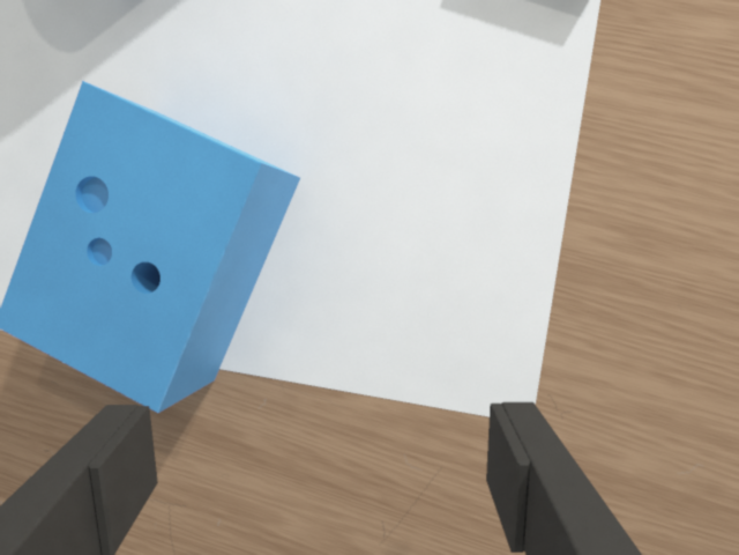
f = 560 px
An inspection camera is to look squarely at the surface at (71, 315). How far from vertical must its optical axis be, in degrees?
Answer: 0 deg
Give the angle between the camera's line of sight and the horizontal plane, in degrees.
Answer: 80 deg
